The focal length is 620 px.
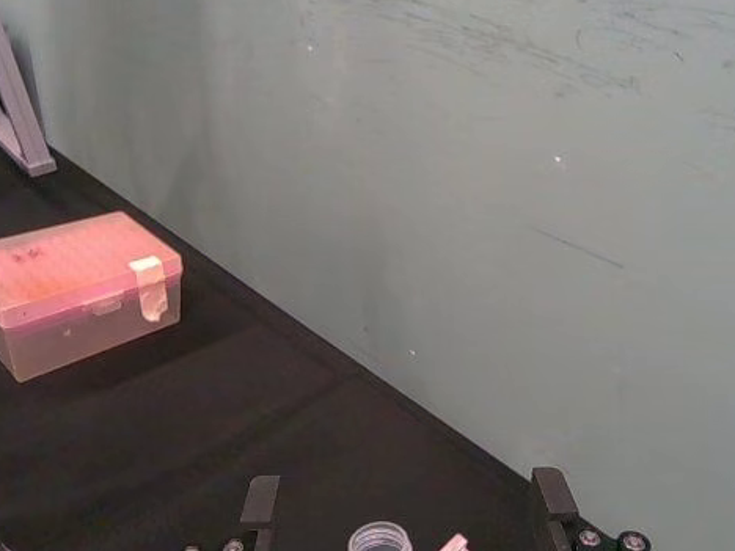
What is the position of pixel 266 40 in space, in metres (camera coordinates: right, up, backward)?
(-0.143, 0.335, -0.880)

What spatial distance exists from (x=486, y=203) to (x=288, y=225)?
37.4 centimetres

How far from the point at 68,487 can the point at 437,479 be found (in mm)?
197

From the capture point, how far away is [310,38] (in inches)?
32.52

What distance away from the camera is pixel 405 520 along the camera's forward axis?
32.8cm

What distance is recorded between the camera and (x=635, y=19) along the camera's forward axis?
21.86 inches

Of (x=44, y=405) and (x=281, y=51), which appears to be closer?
(x=44, y=405)

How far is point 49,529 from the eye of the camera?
29.9 cm

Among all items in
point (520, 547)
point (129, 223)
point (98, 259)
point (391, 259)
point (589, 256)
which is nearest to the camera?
point (520, 547)

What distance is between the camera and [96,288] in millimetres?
381

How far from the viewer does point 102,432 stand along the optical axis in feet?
1.155

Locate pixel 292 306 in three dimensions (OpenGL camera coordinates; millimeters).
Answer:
(-127, -54, -1061)

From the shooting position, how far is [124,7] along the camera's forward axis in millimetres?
1095

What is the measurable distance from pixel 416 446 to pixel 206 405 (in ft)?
0.429

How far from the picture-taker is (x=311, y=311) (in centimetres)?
103.0

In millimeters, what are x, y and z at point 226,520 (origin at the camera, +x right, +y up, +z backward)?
(-71, -125, -315)

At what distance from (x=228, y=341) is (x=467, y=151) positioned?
40.8 centimetres

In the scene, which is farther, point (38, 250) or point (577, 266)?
point (577, 266)

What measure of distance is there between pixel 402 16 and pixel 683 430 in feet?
1.844

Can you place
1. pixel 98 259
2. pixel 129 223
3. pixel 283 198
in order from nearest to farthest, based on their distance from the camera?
pixel 98 259
pixel 129 223
pixel 283 198

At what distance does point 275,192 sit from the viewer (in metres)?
0.981

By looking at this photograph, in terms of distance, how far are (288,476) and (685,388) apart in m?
0.481
